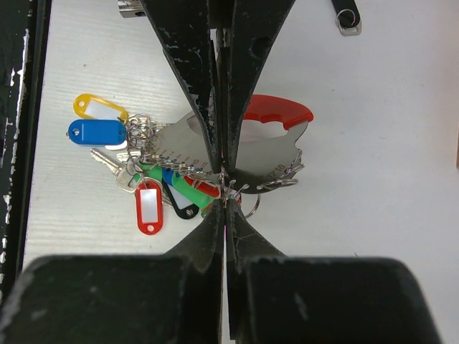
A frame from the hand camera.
> Suppose the right side of the image were blacked out. Would the red tag located at <148, 196> be hidden?
no
> After mirroring the image horizontally, which of the two has the smaller x coordinate, the red tag located at <148, 196> or the red handle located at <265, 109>?
the red handle
> Which is safer from a crop that removes the bottom part of the photo, the red handle or the red tag located at <148, 196>?
the red handle
